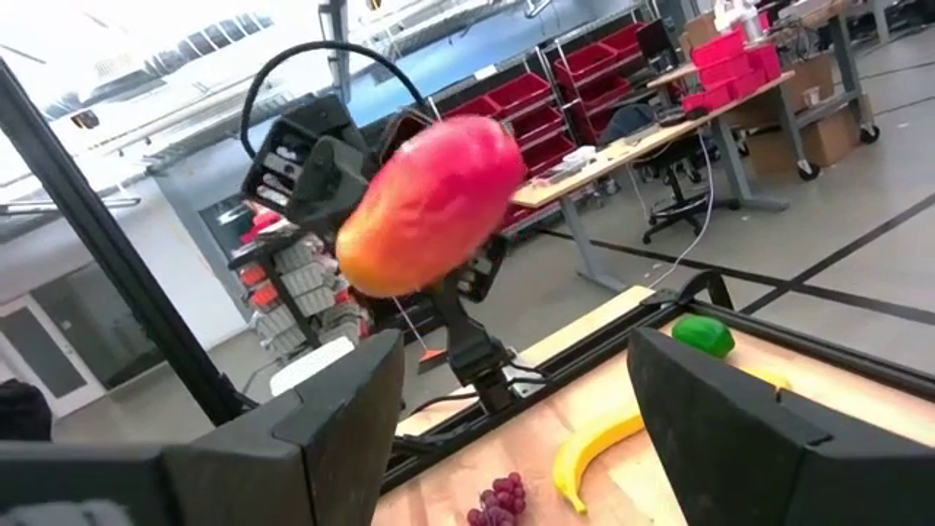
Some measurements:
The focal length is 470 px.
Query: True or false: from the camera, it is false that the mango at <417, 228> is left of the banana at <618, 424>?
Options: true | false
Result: false
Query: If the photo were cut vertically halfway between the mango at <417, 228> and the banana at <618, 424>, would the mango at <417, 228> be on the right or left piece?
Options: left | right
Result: left
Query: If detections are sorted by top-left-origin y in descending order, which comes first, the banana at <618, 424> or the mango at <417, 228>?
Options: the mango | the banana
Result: the banana
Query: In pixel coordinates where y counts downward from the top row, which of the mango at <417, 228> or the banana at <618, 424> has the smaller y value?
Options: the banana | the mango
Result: the mango
